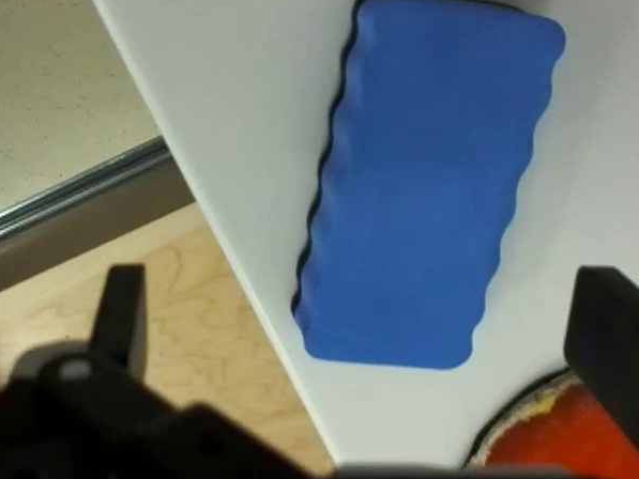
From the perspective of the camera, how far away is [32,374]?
0.364 ft

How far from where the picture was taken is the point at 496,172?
0.685 feet

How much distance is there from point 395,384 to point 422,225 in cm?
7.5

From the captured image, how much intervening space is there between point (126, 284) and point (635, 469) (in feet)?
0.680

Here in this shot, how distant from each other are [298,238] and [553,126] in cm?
8.2

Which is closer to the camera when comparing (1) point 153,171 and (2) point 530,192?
(2) point 530,192

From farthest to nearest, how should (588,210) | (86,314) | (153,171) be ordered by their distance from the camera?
1. (86,314)
2. (153,171)
3. (588,210)

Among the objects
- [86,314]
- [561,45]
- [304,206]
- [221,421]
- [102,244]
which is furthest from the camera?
[86,314]

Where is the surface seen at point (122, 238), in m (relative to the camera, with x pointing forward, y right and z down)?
(0.309, -0.079, 0.000)

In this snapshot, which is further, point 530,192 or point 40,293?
point 40,293

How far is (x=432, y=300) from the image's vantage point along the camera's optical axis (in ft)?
0.729

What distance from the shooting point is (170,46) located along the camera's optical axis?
0.671ft

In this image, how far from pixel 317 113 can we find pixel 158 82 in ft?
0.149

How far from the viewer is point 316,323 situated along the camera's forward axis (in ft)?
0.729

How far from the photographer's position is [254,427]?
1.523 ft

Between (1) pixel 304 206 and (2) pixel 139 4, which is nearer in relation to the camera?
(2) pixel 139 4

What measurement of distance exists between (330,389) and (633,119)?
124 millimetres

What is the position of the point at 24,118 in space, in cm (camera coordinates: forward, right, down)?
(102.1, -40.2, -16.5)

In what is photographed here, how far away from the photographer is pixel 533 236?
0.840 feet

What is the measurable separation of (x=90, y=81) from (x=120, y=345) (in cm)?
97.2

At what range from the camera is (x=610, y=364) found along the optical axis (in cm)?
15.3

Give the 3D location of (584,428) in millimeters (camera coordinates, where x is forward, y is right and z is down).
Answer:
(278, 86, 62)

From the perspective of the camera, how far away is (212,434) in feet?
0.306
